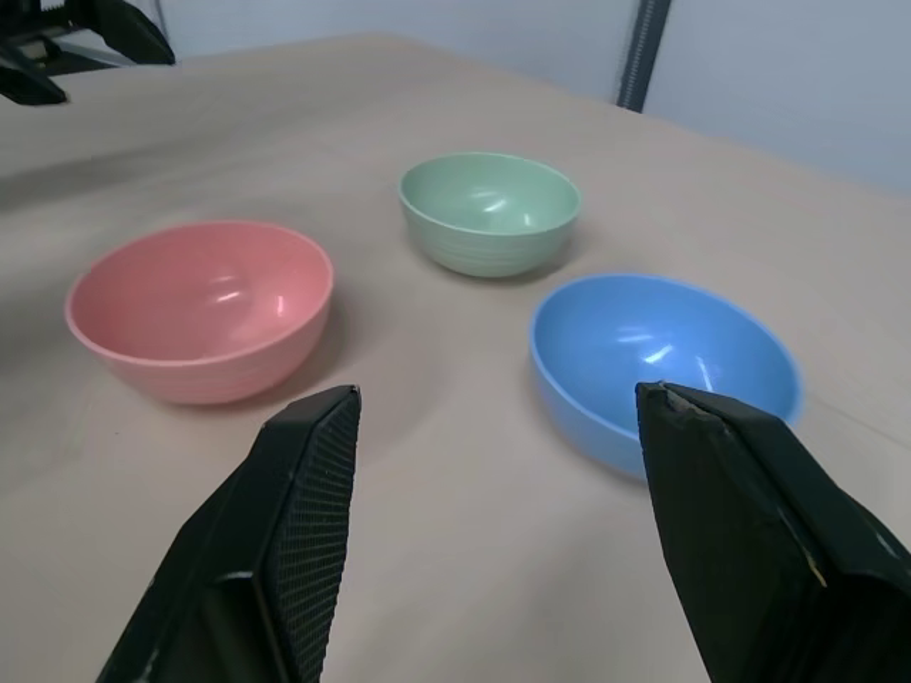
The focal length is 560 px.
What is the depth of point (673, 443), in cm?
8.3
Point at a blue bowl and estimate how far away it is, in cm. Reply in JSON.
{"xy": [608, 333], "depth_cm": 31.5}
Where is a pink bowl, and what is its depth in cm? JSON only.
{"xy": [201, 312], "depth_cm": 33.4}
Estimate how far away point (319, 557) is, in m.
0.07
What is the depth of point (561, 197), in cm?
41.5
